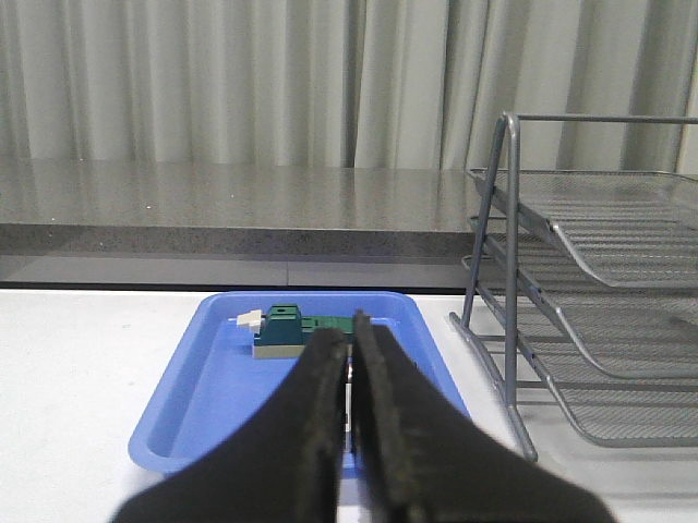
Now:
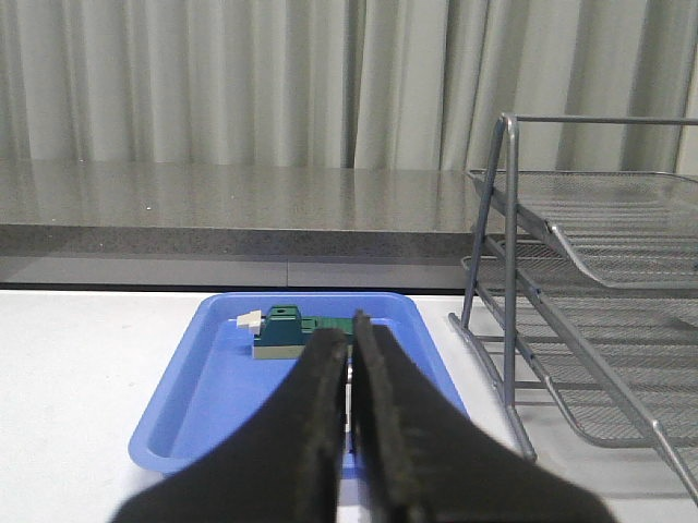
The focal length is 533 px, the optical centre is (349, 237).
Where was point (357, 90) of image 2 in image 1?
[357, 90]
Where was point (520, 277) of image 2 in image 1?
[521, 276]
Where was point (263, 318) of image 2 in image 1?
[263, 317]
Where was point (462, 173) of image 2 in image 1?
[463, 172]
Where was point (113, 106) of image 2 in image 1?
[113, 105]
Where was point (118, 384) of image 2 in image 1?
[117, 383]
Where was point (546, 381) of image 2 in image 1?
[548, 381]
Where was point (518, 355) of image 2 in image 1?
[519, 355]
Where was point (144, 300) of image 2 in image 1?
[144, 299]
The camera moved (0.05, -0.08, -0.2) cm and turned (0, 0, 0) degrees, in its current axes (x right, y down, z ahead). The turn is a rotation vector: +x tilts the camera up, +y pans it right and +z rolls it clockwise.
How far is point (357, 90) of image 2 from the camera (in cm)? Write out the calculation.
Match in image 1: (357, 90)
Lens distortion: small
Corrected for the turn = (357, 90) rotated by (0, 0, 0) degrees = (357, 90)
Shift in x = 357 - 357 = 0 px, too small to triangulate
Estimated depth ~ 126.9 cm
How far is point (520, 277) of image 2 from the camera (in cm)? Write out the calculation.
Match in image 1: (521, 276)
Lens distortion: small
Corrected for the turn = (521, 276) rotated by (0, 0, 0) degrees = (521, 276)
Shift in x = 521 - 520 = 1 px, too small to triangulate
Estimated depth ~ 47.2 cm
